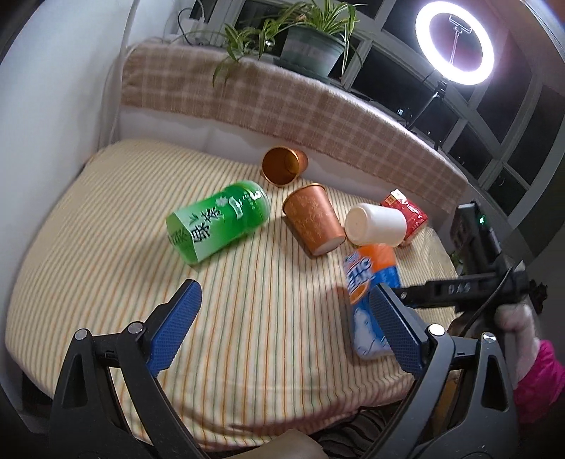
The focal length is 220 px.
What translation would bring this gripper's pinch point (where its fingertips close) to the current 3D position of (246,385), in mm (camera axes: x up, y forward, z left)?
(-111, 24, 33)

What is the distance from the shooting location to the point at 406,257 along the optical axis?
39.3 cm

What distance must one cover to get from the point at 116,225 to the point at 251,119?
11.63 inches

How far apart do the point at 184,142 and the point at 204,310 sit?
1.148 feet

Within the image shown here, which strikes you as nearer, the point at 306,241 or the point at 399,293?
the point at 399,293

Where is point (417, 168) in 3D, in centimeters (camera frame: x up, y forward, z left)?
(13.8, 45.2, -33.2)

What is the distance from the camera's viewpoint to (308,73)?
14.76 inches

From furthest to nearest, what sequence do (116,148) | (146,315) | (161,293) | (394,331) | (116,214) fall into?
(116,148) > (116,214) > (161,293) > (146,315) > (394,331)

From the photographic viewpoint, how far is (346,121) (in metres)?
0.38

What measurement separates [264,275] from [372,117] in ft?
1.19

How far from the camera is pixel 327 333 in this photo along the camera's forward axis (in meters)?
0.22

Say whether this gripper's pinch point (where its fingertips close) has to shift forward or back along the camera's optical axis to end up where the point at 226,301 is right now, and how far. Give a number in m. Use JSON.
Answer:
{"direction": "forward", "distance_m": 0.080}

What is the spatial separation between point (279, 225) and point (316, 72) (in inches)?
13.91

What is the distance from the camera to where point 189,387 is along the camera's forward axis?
0.441 ft

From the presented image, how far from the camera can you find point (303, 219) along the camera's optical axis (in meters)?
0.29

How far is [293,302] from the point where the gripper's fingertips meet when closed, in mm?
122

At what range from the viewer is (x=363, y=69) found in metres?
0.88

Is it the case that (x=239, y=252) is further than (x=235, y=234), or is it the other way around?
(x=239, y=252)

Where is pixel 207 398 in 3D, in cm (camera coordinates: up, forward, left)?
(-14.9, 13.3, 6.5)

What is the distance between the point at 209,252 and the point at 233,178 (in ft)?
0.62

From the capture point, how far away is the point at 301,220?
0.953 feet

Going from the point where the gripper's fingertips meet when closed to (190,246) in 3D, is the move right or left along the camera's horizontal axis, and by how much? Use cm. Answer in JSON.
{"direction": "left", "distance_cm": 8.9}

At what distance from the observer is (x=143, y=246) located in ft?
0.69

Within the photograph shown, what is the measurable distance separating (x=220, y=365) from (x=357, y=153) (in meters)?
0.44

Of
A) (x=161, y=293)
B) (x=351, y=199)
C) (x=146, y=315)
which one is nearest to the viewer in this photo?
(x=146, y=315)

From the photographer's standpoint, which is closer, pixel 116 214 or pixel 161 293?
pixel 161 293

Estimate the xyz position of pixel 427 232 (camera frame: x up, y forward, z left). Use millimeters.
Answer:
(-24, 499, -393)
